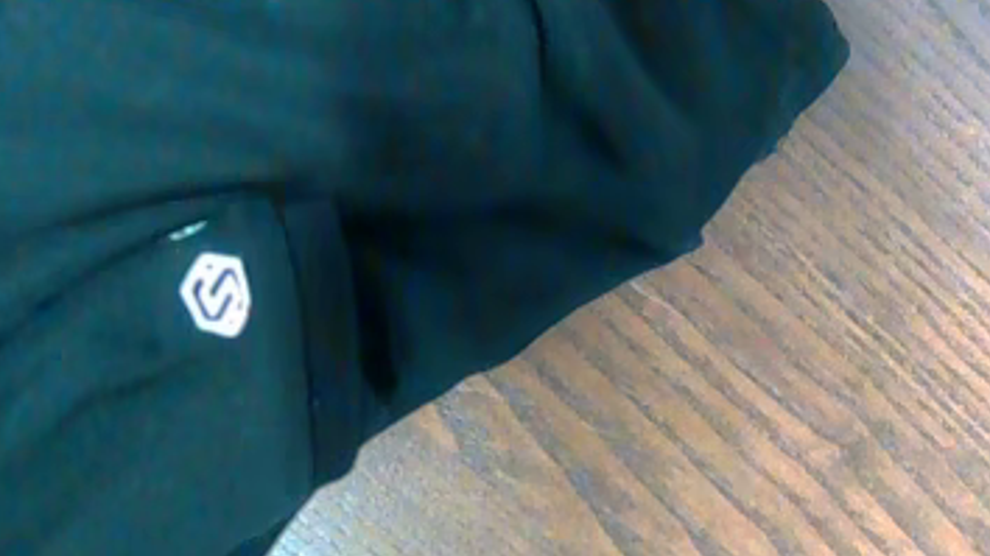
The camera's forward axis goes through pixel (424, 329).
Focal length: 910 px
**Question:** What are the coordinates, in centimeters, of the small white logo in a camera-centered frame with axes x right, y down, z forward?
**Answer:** (-4.9, -0.9, 21.0)

